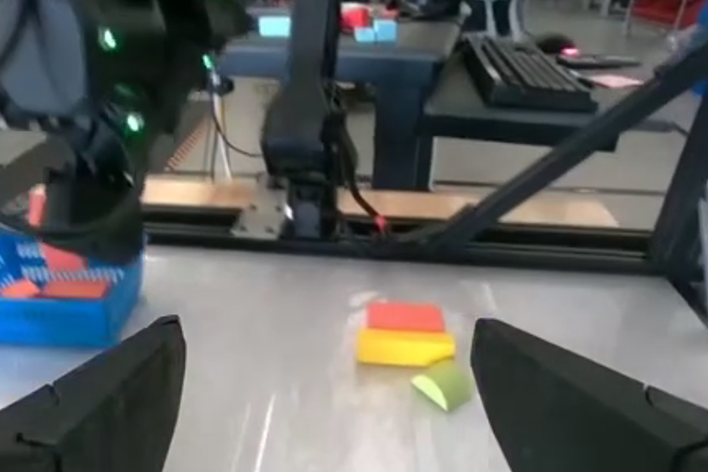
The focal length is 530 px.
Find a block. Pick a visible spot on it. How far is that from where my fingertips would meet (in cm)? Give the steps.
Where the fingertips would meet: pixel (332, 340), depth ≈ 11.0 cm
Block: pixel (385, 348), depth ≈ 43.5 cm
Forward = object depth − fingertip depth = 43.5 − 11.0 = 32.5 cm
Right of the fingertips ≈ 7.4 cm
Down from the fingertips ≈ 6.3 cm
Straight-line distance = √(forward² + right² + down²) = √(32.5² + 7.4² + 6.3²) = 33.9 cm
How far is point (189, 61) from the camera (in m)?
0.299
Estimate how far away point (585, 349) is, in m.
0.451
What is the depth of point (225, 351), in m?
0.459
